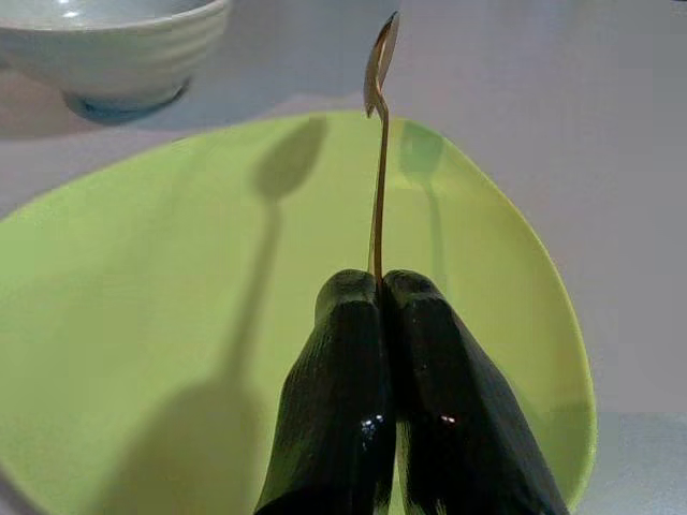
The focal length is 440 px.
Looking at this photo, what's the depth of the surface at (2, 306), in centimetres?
I'd estimate 14.2 centimetres.
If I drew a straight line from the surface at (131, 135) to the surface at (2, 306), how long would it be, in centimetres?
I get 12.0 centimetres.
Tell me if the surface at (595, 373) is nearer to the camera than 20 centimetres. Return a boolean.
true
